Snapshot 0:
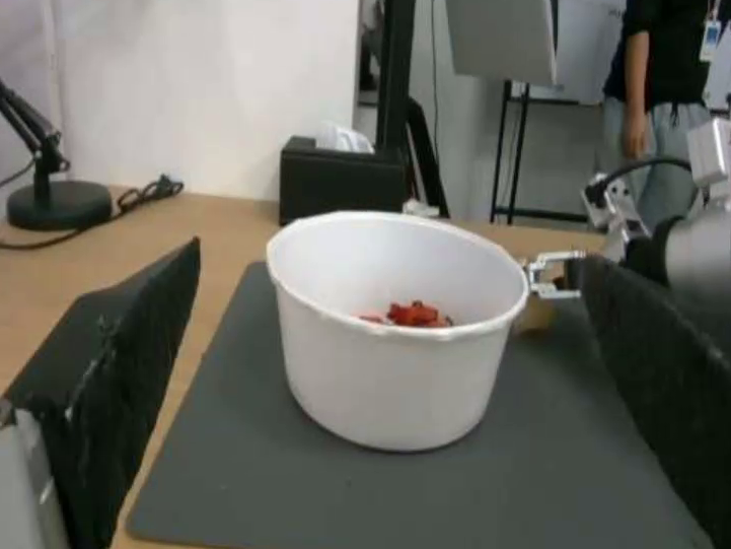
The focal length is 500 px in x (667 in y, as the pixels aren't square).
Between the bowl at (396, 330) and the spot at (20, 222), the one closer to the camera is the bowl at (396, 330).
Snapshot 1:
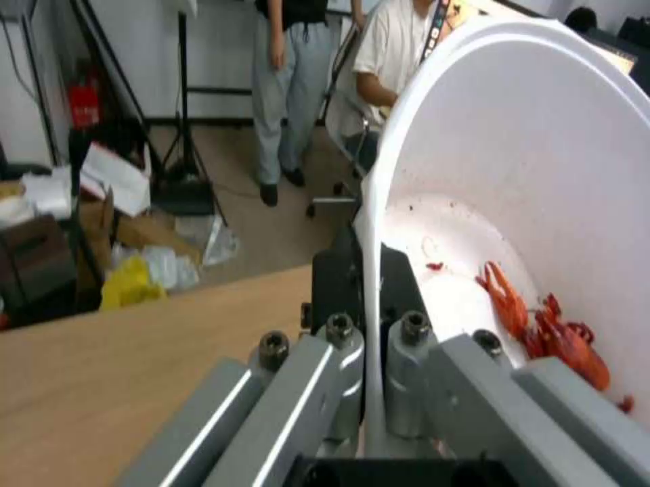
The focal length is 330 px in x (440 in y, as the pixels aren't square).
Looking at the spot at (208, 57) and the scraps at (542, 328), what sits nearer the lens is the scraps at (542, 328).
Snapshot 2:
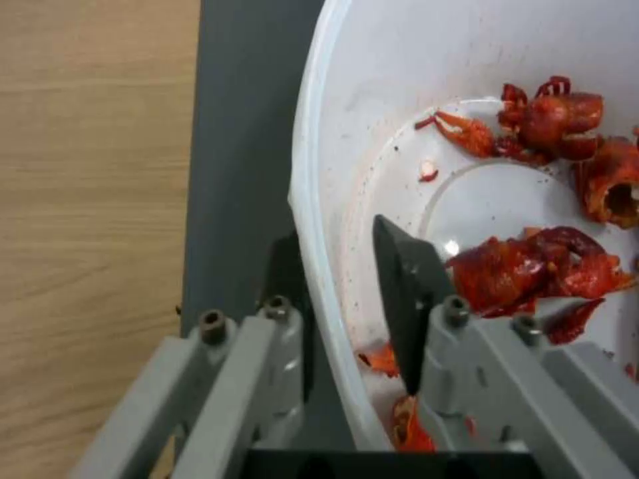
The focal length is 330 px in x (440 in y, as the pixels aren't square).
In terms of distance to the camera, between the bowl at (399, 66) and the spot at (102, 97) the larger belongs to the spot at (102, 97).
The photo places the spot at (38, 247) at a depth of 0.185m.
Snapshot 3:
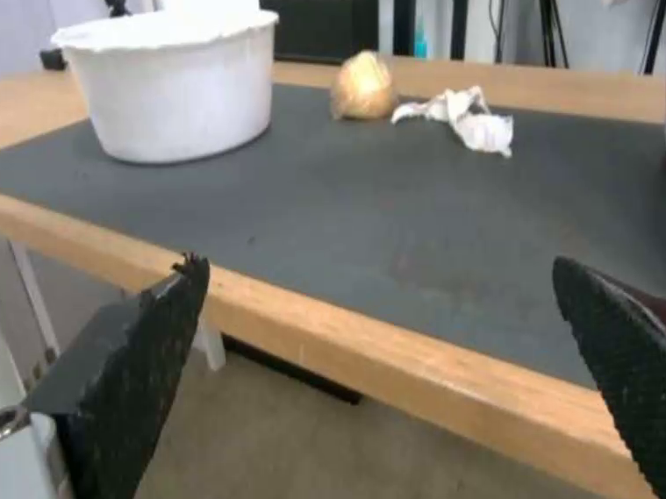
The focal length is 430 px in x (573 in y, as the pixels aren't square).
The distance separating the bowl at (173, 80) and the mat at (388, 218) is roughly 0.224m.
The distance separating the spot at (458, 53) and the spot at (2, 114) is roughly 1.255m.
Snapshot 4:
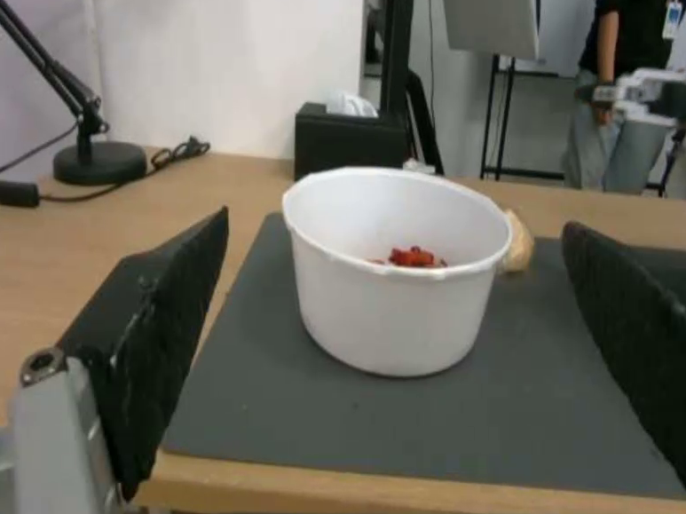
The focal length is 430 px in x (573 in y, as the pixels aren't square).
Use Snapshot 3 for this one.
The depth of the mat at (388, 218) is 0.338m.
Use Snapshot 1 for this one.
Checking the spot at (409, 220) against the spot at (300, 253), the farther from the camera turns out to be the spot at (300, 253).
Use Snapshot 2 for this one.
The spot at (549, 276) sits 0.148m from the camera.
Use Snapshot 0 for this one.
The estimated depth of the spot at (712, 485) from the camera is 0.094m.
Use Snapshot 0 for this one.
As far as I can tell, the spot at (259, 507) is 0.335m from the camera.
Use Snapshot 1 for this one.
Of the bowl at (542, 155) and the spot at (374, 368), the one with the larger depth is the bowl at (542, 155).
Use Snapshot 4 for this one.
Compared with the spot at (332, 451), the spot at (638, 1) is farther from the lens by 1.474m.
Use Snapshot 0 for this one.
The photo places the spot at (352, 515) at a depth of 0.337m.
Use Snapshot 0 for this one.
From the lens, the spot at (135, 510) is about 0.324m away.
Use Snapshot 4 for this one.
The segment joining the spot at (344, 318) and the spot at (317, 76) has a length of 0.579m.
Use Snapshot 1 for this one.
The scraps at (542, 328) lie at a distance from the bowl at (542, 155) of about 0.085m.
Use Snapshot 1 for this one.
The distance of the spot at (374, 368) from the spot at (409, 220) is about 0.125m.
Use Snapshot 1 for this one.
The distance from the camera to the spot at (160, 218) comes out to 1.870m.
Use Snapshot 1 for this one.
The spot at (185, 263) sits 1.673m from the camera.
